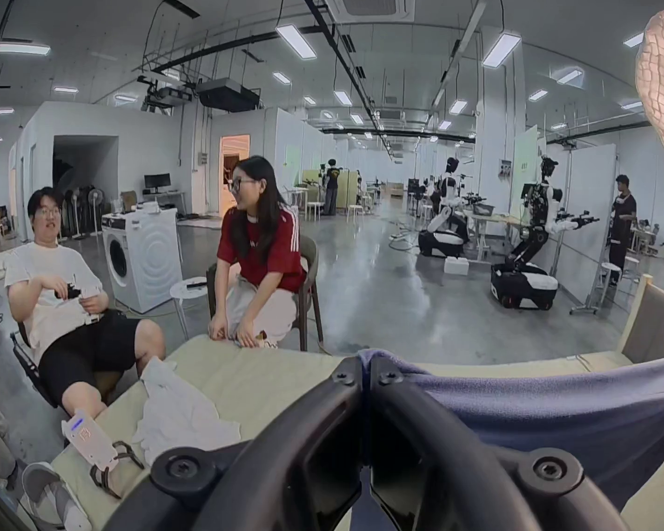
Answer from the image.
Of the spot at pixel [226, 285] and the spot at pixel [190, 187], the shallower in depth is the spot at pixel [226, 285].
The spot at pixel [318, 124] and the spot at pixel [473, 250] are 5.74 m apart.
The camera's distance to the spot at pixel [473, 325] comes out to 2.00 m.
